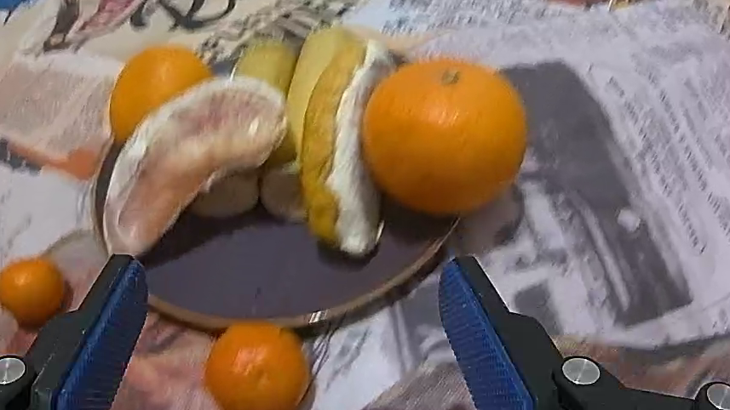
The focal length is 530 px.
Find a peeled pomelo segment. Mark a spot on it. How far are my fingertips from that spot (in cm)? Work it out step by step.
Where the fingertips would meet: at (294, 282), depth: about 12.9 cm
Peeled pomelo segment: at (221, 128), depth: about 22.9 cm
Ahead = object depth - fingertip depth = 22.9 - 12.9 = 10.0 cm
Right of the fingertips: about -3.1 cm
Down from the fingertips: about -4.1 cm
Total distance = sqrt(ahead^2 + right^2 + down^2) = sqrt(10.0^2 + (-3.1)^2 + (-4.1)^2) = 11.2 cm
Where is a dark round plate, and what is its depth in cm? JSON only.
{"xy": [217, 273], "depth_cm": 23.1}
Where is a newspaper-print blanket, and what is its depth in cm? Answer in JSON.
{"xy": [681, 227], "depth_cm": 20.2}
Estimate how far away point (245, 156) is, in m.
0.225
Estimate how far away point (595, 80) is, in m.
0.272
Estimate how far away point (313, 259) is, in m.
0.229
